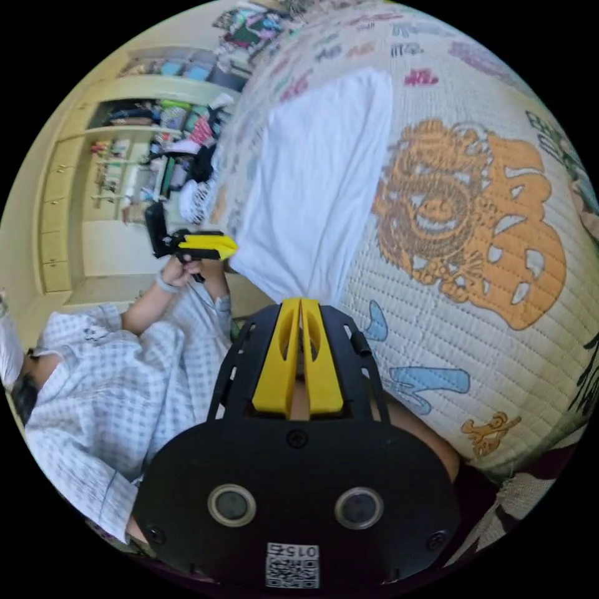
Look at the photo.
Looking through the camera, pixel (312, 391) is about 6.4 centimetres away.
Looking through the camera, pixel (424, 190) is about 10.9 centimetres away.
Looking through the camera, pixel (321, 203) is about 19.0 centimetres away.
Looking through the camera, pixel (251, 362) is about 7.4 centimetres away.
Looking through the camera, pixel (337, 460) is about 3.8 centimetres away.
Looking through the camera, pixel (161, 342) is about 30.9 centimetres away.
